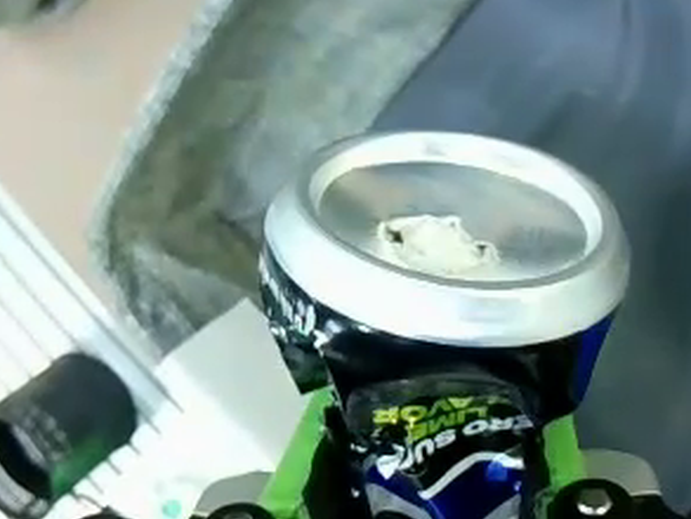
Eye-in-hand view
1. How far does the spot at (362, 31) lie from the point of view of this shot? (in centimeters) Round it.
About 26 centimeters.
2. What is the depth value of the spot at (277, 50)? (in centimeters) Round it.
The camera is 26 centimeters from the spot at (277, 50).
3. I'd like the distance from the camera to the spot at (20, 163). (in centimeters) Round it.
About 37 centimeters from the camera.
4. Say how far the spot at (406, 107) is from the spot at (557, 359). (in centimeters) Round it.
About 17 centimeters.
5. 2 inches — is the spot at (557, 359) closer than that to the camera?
nope
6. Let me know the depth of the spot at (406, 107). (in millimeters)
Roughly 284 millimeters from the viewpoint.
